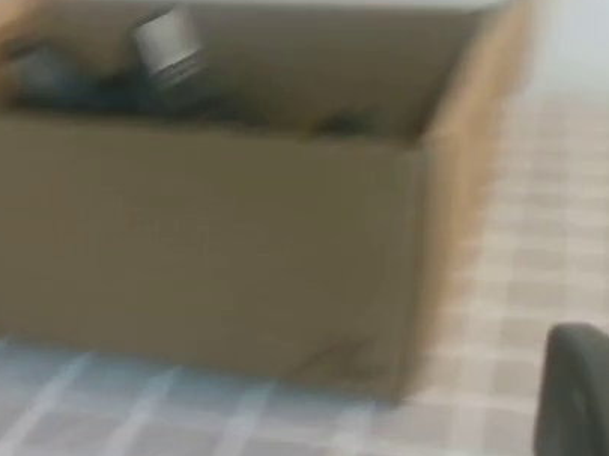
Operator: Measure how far the point at (203, 423) and the point at (257, 66) are from each other. (in mm)
Robot: 270 mm.
Operator: Distance, the point at (66, 438) to the point at (463, 45) (mm)?
Robot: 324 mm.
Operator: Checking: how far is the point at (463, 45) from my camera right now (mm)?
Robot: 551 mm.
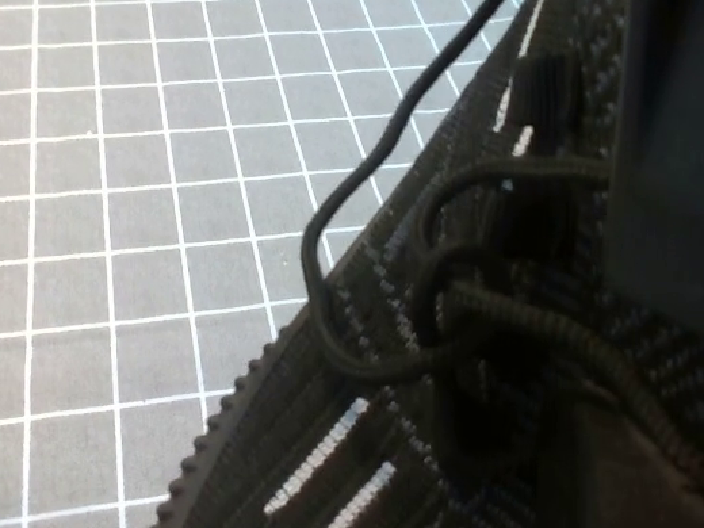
Operator: Measure how far the point at (136, 163) and the point at (661, 61) are from each other. (in mm)
Robot: 427 mm.
Operator: Distance, the point at (222, 157) to the point at (348, 163) (mm)?
Robot: 76 mm.
Operator: Checking: how far is the point at (222, 157) from my camera right now (mm)?
Robot: 493 mm.
